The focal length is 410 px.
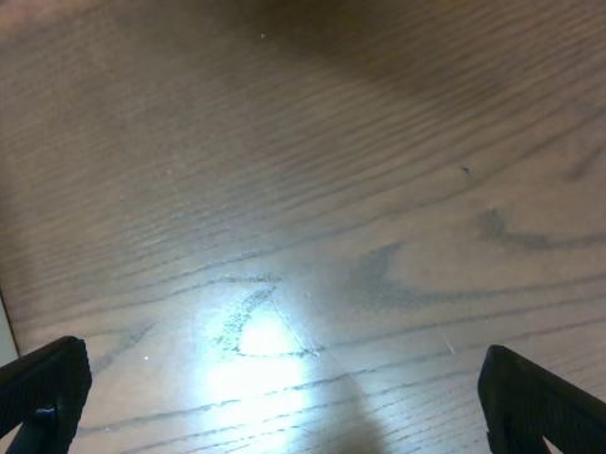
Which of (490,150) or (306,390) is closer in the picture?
(490,150)

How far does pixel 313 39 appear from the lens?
0.219m

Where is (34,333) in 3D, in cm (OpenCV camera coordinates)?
(-17.1, 6.8, 24.9)

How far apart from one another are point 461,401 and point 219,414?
154 millimetres

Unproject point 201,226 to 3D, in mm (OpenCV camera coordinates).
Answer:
(-60, 0, 238)

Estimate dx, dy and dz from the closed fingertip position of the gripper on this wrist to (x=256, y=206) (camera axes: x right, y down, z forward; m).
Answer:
(-0.021, -0.047, 0.141)

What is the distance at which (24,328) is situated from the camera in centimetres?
24.8

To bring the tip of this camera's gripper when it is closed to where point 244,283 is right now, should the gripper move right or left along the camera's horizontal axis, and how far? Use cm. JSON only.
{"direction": "left", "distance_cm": 2.9}

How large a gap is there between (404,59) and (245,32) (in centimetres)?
8.7

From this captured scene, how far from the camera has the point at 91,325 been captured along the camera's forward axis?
0.817 feet

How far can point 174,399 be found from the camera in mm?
260

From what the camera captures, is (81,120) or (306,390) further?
(306,390)

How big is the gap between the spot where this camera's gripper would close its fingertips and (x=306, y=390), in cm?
17.9

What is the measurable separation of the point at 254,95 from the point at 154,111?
5.7 cm

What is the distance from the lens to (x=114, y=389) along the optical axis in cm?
25.8

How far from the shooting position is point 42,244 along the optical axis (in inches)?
9.37

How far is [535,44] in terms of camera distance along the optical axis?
0.728 feet

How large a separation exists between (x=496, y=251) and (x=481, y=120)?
0.076 m

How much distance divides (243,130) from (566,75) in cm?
17.6

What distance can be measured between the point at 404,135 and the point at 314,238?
7.6 centimetres

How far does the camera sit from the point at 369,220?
239mm

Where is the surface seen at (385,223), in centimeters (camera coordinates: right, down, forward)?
(4.7, -0.2, 23.9)

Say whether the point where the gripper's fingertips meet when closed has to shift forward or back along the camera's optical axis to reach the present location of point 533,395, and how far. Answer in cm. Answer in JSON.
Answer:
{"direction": "back", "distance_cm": 1.7}

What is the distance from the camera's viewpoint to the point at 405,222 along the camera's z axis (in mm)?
240

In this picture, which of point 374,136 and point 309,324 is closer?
point 374,136
